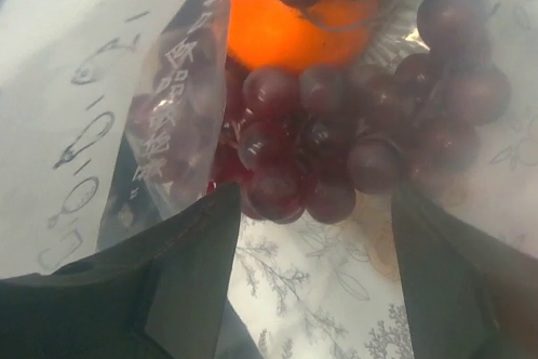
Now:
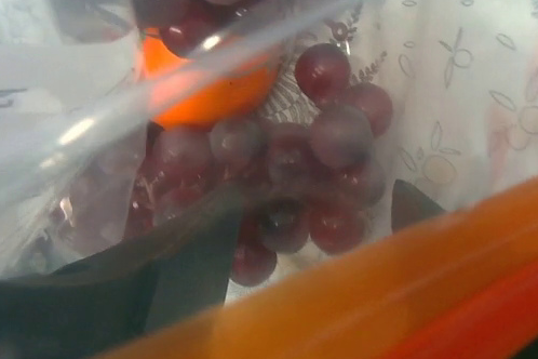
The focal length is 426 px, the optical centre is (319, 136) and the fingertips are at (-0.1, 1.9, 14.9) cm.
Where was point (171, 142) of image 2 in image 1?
[261, 80]
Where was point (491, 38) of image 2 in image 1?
out of view
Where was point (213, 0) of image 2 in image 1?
out of view
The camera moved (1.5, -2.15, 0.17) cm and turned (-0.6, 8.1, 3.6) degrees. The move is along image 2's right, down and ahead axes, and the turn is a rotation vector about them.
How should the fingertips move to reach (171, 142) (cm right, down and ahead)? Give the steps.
Match in image 1: (261, 80)
Lens distortion: small
Without the rotation = (261, 80) rotated by (0.6, -8.1, -3.6) degrees = (194, 79)
Disparity in y = 79 - 142 = -63 px
Pixels from centre = 79 - 136 = -57 px
Depth = (focal length · move down - pixels from centre · move ahead) / disparity = (426 · (-2.15) - (-57) · 0.17) / (-63) = (-915.9 - (-9.69)) / (-63) = -906.21 / (-63) = 14.4 cm
Right of the camera = (x - centre x) · depth / focal length = (171 - 319) · 14.4 / 426 = -5.0 cm
Down from the camera = (y - centre y) · depth / focal length = (142 - 136) · 14.4 / 426 = 0.2 cm
Offset = (right, down, depth) - fingertips = (-5.0, 0.2, 14.4) - (-0.1, 1.9, 14.9) = (-4.9, -1.7, -0.5) cm
If I closed now, would that point be between the fingertips? maybe
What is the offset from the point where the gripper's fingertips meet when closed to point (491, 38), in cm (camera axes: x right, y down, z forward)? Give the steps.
Match in image 1: out of view, so can't triangulate
Depth by eye ≈ 14.5 cm
Right of the camera = (x - centre x) · depth / focal length = (491 - 319) · 14.5 / 426 = 5.9 cm
Down from the camera = (y - centre y) · depth / focal length = (38 - 136) · 14.5 / 426 = -3.3 cm
Offset = (right, down, depth) - fingertips = (5.9, -3.3, 14.5) - (-0.1, 1.9, 14.9) = (6.0, -5.2, -0.4) cm
If I closed now, would that point be between the fingertips? no
